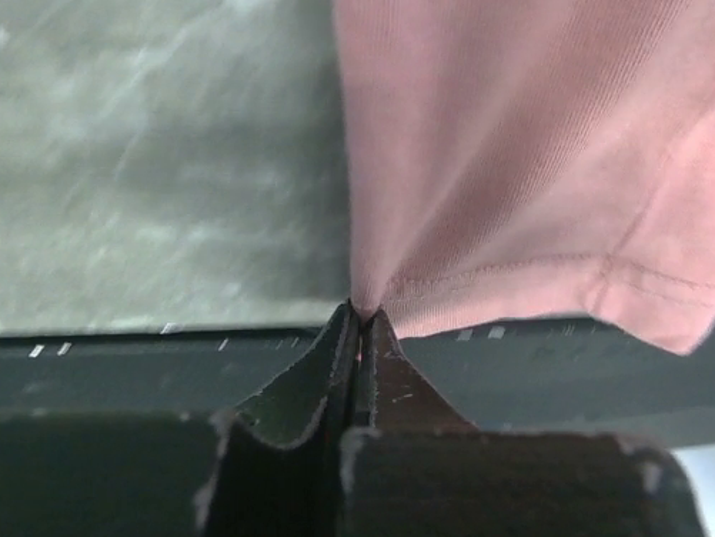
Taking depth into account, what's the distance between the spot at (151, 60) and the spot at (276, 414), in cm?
~6.4cm

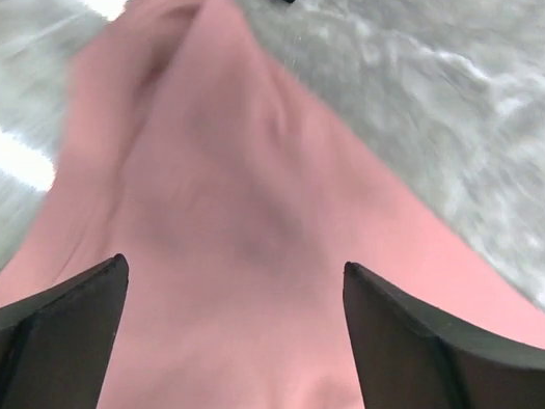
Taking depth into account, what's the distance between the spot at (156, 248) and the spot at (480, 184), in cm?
~19.2cm

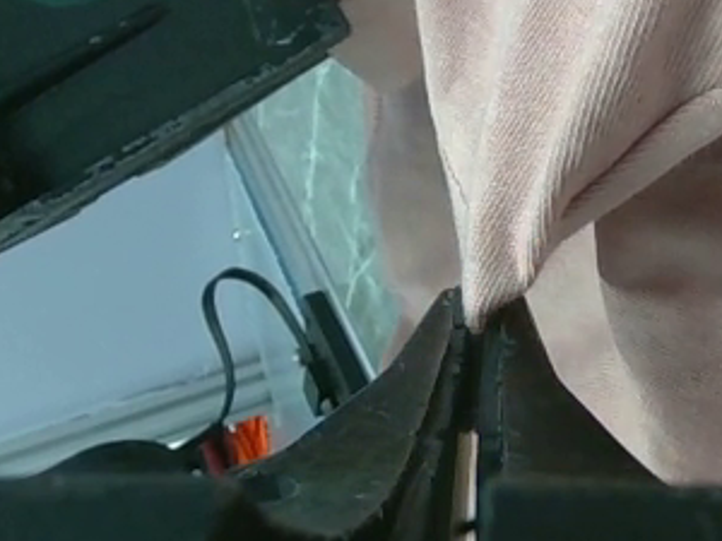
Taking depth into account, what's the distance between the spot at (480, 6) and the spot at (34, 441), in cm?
~64.8cm

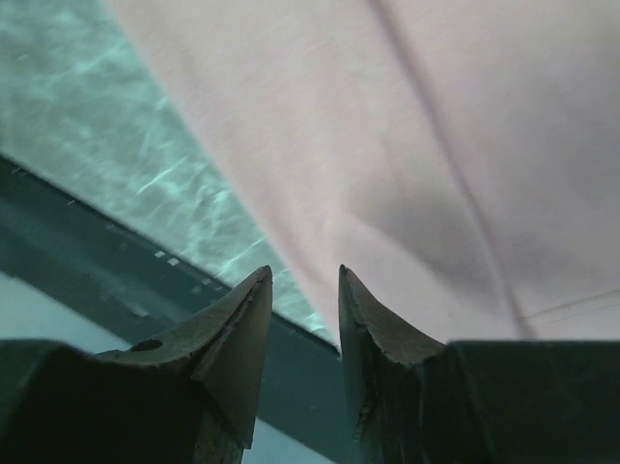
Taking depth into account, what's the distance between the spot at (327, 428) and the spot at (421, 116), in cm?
~24.5cm

